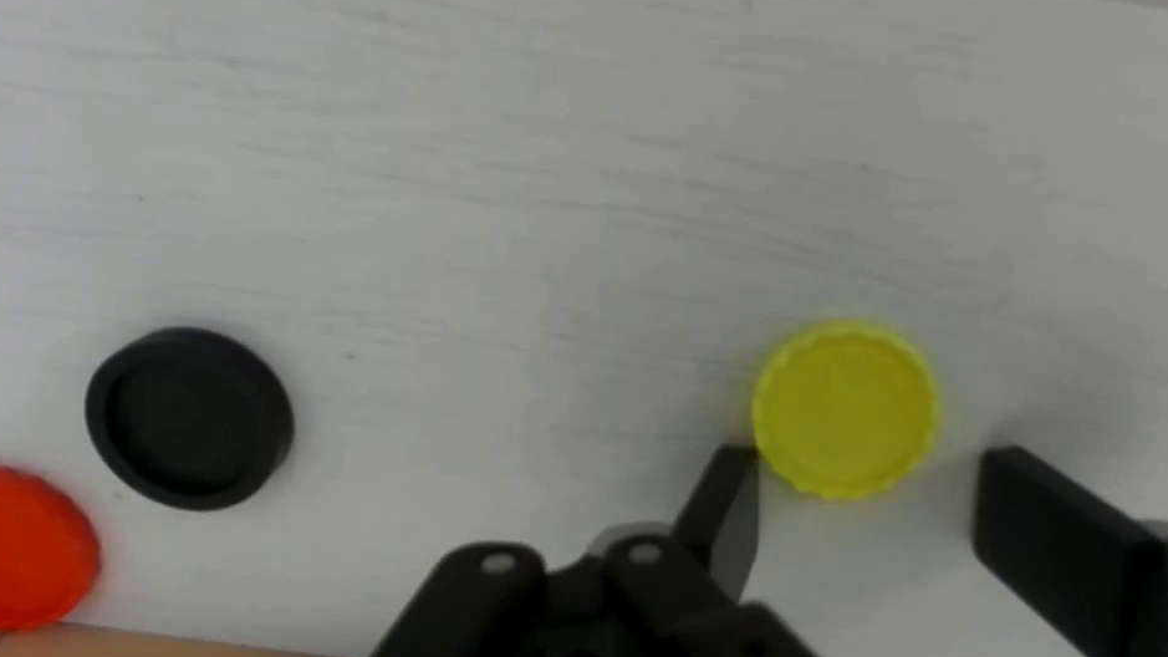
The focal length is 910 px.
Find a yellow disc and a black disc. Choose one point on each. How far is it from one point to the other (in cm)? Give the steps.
Yellow disc: pixel (845, 390), depth ≈ 15.6 cm
Black disc: pixel (187, 402), depth ≈ 15.5 cm
Difference in the image plane ≈ 11.2 cm
Depth difference = 15.6 − 15.5 = 0.1 cm
Straight-line distance = √(difference in the image plane² + depth difference²) = √(11.2² + 0.1²) = 11.2 cm
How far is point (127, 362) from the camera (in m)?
0.151
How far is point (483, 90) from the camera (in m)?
0.140
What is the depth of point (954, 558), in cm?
17.2
